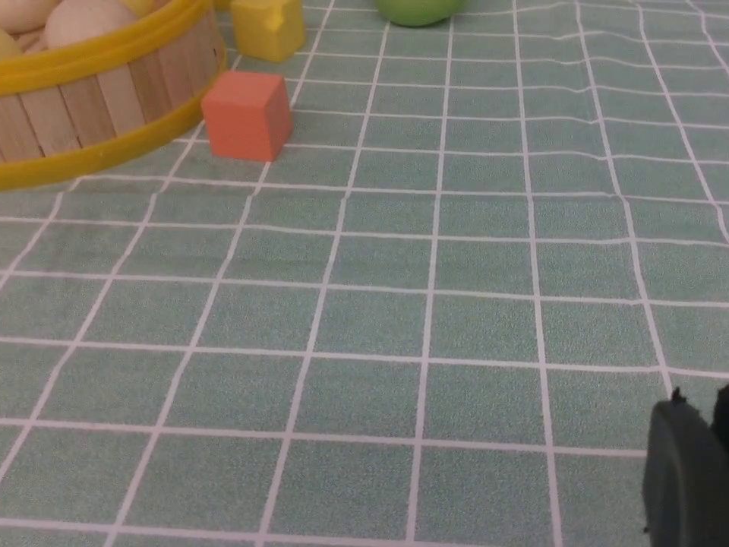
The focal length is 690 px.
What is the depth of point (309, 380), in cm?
27.0
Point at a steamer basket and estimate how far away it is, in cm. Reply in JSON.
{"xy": [45, 116], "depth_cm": 35.0}
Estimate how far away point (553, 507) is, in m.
0.223
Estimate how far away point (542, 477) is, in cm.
22.9
